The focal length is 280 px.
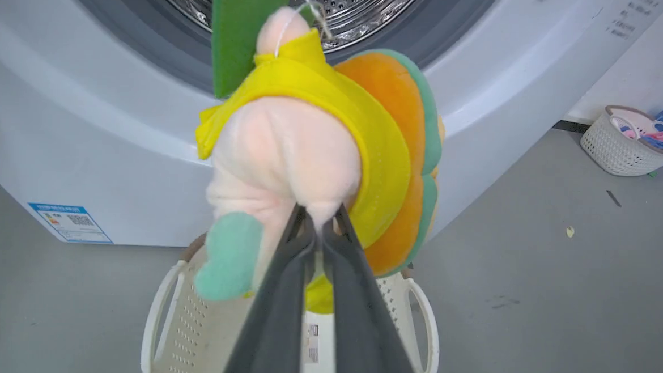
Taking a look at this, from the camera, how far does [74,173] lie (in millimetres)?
291

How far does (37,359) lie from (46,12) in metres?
0.437

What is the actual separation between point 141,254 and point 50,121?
11.30 inches

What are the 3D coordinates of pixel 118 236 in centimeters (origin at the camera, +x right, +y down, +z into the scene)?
(-32.2, 7.5, 40.1)

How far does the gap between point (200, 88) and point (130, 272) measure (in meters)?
0.361

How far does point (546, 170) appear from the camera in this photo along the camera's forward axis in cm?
88.0

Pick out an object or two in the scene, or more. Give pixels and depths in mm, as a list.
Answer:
- steel drum (363,9): 292 mm

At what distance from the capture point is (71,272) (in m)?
0.412

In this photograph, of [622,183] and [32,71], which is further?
[622,183]

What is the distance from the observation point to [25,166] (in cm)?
27.6

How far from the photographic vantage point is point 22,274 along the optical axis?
15.43 inches

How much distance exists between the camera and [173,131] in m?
0.282

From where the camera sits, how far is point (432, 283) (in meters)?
0.551

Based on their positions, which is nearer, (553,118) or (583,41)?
(583,41)

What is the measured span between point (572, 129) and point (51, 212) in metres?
1.536

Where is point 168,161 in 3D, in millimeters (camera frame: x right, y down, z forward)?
(-176, -27, 290)

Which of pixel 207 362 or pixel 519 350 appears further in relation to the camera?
pixel 519 350

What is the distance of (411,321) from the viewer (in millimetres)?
358
